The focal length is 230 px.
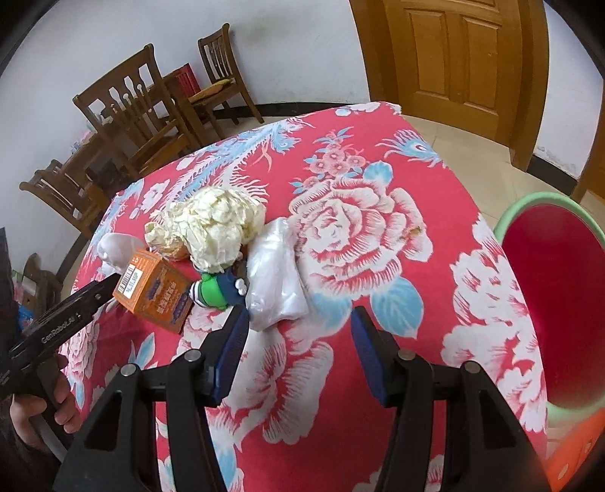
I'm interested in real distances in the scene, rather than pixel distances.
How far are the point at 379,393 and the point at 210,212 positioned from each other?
4.76 inches

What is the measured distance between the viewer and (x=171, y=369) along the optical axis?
65 mm

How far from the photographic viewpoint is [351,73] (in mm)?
1044

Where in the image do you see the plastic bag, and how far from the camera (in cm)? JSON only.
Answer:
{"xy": [275, 280], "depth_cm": 13.4}

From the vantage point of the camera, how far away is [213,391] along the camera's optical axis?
63mm

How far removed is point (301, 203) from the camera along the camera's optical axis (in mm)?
202

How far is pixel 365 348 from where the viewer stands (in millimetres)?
91

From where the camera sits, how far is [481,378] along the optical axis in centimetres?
5.4

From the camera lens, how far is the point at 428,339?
0.113 meters

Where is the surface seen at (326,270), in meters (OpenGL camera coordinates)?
(0.018, -0.014, -0.157)

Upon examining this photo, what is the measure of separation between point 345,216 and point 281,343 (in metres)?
0.106

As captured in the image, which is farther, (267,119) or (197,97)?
(267,119)

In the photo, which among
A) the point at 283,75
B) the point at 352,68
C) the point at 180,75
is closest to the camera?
the point at 352,68

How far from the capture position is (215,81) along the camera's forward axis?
1456mm

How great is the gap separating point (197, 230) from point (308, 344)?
0.094 m

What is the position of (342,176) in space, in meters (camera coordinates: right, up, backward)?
(0.039, 0.070, -0.209)

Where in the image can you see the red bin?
(560, 302)

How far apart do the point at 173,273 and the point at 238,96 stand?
2.042 metres

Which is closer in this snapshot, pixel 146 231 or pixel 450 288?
pixel 450 288
